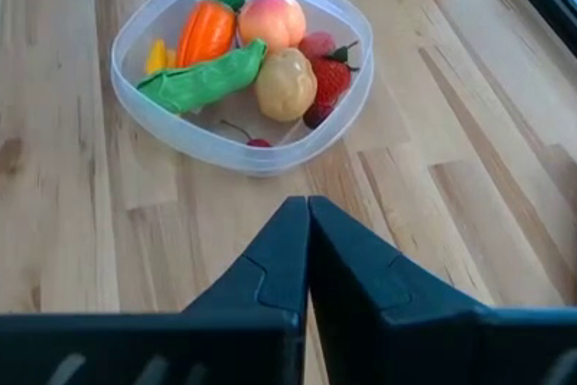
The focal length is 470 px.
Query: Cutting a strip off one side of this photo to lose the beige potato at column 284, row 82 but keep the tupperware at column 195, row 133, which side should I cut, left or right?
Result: Right.
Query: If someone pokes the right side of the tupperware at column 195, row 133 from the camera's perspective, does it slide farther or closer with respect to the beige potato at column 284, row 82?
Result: Farther.
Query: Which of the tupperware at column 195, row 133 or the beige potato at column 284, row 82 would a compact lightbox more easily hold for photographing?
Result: The beige potato.
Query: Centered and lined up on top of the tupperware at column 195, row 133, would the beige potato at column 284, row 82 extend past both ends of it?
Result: No.
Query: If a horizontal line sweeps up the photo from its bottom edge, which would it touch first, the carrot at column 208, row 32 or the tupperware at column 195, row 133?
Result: The tupperware.
